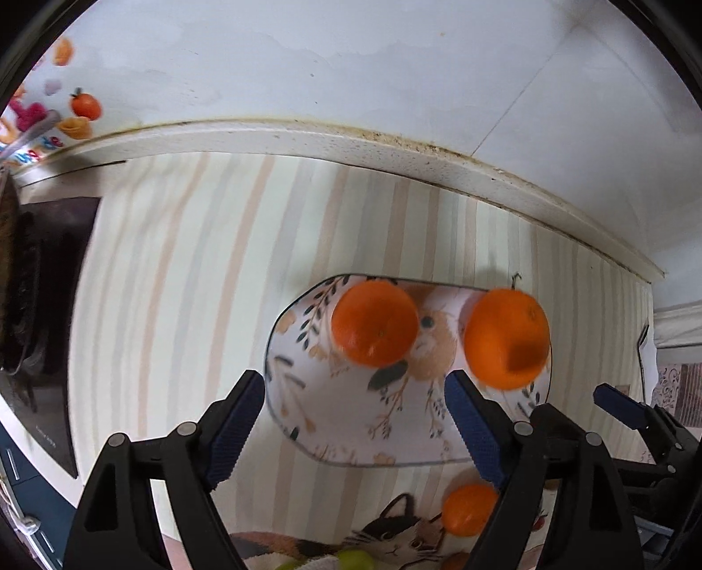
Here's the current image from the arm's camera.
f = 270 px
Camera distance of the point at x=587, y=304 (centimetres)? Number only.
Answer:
27.4
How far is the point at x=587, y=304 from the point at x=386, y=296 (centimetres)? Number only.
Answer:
31.8
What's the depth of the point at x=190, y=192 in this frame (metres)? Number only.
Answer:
0.248
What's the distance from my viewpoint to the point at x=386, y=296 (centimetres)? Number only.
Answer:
18.7
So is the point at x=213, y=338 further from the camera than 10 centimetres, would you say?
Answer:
Yep.
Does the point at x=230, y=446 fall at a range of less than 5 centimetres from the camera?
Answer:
Nope.
